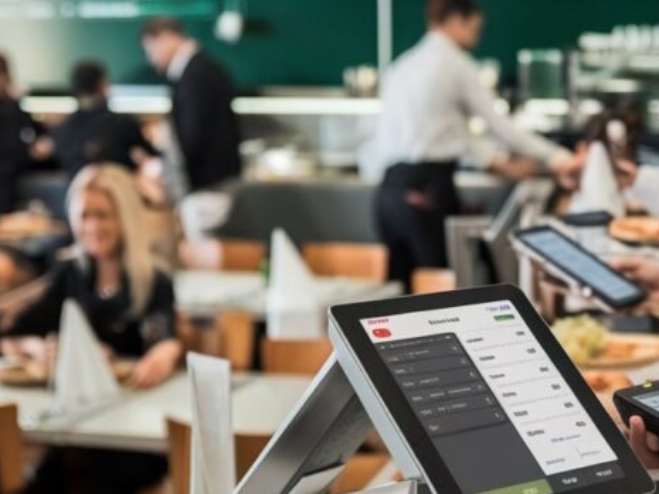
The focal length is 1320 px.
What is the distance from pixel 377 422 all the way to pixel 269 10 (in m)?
8.64

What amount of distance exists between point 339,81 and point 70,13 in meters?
2.42

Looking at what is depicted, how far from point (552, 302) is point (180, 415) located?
3.71ft

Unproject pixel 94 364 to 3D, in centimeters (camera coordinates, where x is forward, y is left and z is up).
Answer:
(382, 66, -33)

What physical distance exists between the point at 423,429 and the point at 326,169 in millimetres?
7516

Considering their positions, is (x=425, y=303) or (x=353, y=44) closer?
(x=425, y=303)

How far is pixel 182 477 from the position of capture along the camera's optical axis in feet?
10.3

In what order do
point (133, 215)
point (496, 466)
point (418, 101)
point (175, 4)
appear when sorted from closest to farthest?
1. point (496, 466)
2. point (133, 215)
3. point (418, 101)
4. point (175, 4)

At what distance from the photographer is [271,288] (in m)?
4.72

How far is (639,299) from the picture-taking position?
7.42ft

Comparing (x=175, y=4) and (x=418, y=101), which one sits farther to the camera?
(x=175, y=4)

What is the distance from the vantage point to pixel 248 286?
562 centimetres

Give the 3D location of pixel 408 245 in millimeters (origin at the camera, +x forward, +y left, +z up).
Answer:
(6749, -405, 7)

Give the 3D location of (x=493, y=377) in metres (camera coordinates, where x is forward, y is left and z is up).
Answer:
(1.35, -0.17, -0.13)

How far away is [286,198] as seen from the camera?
25.7 feet

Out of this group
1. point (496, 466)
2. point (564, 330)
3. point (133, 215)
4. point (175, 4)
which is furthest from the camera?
point (175, 4)

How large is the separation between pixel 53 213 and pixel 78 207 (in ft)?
15.4

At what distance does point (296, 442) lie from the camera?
144 centimetres

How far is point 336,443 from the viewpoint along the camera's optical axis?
4.83ft

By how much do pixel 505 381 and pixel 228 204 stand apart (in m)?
6.50

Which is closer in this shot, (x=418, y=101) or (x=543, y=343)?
(x=543, y=343)

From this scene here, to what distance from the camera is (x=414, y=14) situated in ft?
30.4

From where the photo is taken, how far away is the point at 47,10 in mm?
10675
